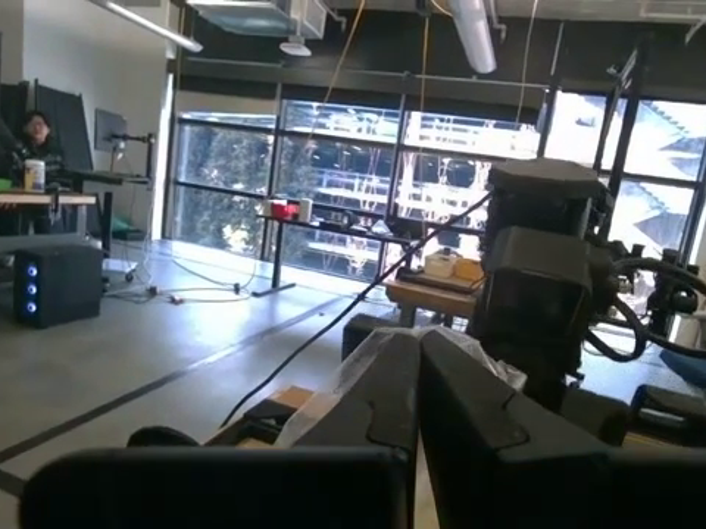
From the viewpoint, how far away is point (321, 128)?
504.3 cm

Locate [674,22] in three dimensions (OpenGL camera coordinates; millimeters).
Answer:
(2639, 1988, -3746)

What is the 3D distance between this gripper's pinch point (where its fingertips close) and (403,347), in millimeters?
16

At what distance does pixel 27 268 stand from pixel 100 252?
456mm

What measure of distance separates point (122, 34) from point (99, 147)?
4.141 ft

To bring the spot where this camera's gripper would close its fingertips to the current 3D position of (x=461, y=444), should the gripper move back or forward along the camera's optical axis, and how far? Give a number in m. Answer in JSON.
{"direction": "back", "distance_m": 0.037}

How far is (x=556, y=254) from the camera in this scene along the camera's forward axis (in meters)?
0.22

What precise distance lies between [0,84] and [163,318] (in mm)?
2032

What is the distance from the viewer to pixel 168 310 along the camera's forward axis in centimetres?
396.1

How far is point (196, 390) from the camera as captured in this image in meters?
2.69

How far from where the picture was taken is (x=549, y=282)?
21.7 cm

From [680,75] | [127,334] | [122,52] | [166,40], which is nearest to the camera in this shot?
[127,334]

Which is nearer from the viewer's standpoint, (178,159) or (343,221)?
(343,221)

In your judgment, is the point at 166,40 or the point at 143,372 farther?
the point at 166,40

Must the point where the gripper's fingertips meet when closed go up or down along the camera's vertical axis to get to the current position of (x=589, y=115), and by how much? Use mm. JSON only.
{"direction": "up", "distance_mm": 1344}

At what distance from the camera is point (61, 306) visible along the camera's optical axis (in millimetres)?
3373

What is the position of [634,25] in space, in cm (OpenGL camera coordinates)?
(239.9, 203.6, -390.6)

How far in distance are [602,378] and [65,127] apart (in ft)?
14.95

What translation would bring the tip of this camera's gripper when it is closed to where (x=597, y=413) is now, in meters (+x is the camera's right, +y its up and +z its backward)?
(0.091, -0.045, -0.093)

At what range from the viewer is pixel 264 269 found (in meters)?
5.29

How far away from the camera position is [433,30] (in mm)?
4548

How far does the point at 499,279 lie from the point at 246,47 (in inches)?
224.25

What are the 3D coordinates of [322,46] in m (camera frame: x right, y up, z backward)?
(-0.308, 2.269, -4.979)

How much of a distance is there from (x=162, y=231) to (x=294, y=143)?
1.96 meters

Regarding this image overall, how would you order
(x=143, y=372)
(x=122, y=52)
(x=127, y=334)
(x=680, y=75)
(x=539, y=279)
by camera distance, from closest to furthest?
(x=539, y=279) → (x=143, y=372) → (x=127, y=334) → (x=680, y=75) → (x=122, y=52)

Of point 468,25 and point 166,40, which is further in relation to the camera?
point 166,40

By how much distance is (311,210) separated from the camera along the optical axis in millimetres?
4835
